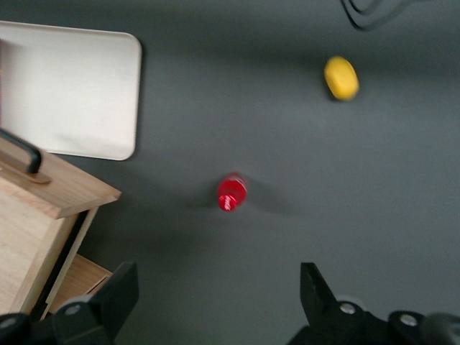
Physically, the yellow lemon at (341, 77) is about nine centimetres in length.
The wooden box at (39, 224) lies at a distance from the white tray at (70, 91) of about thirty-one centimetres.
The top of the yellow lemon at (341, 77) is five centimetres above the tabletop.
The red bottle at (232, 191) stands nineteen centimetres high.
